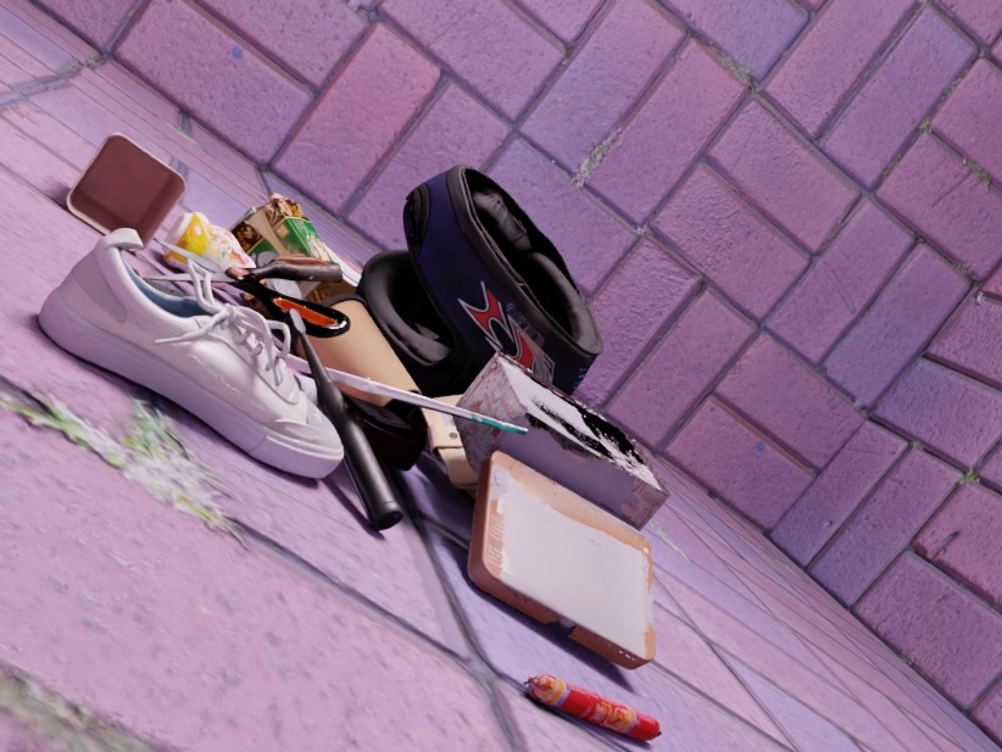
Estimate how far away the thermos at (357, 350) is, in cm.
113.5
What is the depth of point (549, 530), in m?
0.911
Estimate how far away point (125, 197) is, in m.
1.077
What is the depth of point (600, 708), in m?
0.744
